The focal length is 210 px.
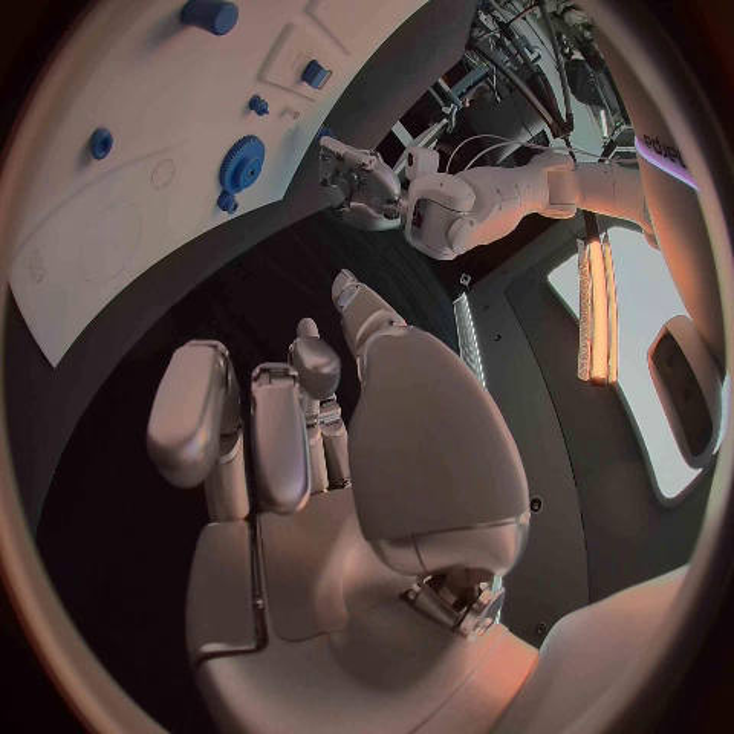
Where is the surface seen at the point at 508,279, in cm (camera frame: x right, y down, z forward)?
(190.2, -89.5, 216.4)

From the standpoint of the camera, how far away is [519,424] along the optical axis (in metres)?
1.307

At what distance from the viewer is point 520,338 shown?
1650 millimetres

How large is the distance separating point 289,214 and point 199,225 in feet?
1.048

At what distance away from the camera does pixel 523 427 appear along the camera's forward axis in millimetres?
1263

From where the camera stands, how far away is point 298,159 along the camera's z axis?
0.282 metres

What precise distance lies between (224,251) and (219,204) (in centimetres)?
12.6

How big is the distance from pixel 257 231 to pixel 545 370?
1976 mm

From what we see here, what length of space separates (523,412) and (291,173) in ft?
6.031

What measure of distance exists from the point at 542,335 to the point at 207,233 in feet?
7.345

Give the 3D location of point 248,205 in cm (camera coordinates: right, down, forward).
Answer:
(-18.0, -20.5, 26.3)

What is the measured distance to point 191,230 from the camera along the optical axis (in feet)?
0.583

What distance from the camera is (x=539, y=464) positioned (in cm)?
103.6

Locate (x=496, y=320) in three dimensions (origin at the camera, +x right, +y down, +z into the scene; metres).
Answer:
(1.559, -0.418, 2.052)

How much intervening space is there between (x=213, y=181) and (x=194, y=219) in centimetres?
4.3

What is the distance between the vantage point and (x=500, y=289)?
2205 mm

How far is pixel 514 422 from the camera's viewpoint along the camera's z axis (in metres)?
1.348

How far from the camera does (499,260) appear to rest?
2426 millimetres
